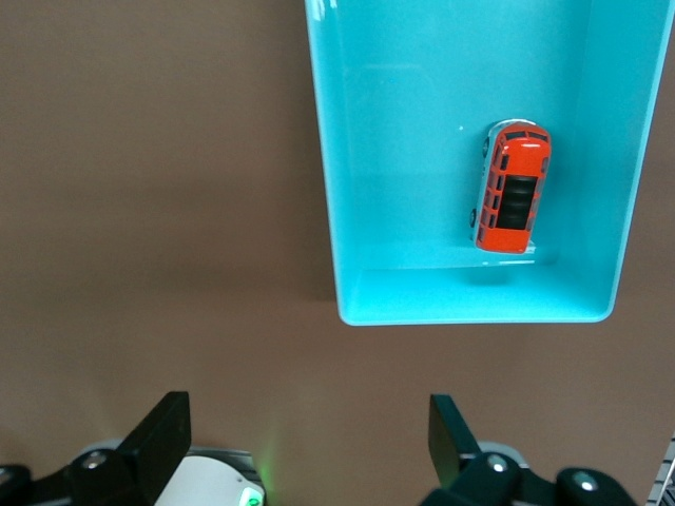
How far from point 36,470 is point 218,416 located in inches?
15.18

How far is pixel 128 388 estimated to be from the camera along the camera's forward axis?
59.4cm

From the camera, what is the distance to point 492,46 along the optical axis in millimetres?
369

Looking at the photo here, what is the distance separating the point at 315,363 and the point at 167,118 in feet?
1.119

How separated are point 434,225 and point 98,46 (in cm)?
38.8

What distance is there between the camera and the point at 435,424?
0.451 ft

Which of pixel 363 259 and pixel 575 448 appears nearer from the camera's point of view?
pixel 363 259

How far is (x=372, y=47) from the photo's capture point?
37.8cm

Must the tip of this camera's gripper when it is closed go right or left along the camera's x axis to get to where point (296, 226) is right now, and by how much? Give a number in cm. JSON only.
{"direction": "left", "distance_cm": 3.7}

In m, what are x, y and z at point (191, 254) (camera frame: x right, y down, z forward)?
(-0.179, 0.000, 0.490)

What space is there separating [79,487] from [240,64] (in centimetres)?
38.8

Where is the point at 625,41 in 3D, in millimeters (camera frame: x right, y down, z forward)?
(218, -162, 308)

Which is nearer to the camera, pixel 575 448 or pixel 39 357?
pixel 575 448

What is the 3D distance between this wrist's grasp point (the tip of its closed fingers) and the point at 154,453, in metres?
0.062

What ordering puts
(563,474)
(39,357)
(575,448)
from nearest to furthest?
(563,474)
(575,448)
(39,357)

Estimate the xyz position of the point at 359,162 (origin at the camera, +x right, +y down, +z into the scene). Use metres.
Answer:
(0.020, -0.095, 0.424)

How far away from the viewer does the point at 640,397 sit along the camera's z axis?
504 mm

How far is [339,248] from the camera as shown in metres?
0.369

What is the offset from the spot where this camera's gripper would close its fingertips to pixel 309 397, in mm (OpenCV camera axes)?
(-31, 138, 399)

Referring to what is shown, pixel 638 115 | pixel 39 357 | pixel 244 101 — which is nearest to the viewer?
pixel 638 115

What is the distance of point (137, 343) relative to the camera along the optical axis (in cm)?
55.6

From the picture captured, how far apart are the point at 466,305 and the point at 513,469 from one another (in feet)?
0.982

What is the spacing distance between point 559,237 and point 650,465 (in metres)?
0.371

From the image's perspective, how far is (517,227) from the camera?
381mm

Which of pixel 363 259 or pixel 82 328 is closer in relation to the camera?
pixel 363 259

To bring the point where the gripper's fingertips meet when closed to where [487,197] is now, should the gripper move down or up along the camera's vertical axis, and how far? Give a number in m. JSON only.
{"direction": "up", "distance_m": 0.113}

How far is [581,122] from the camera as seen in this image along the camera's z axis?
376 mm
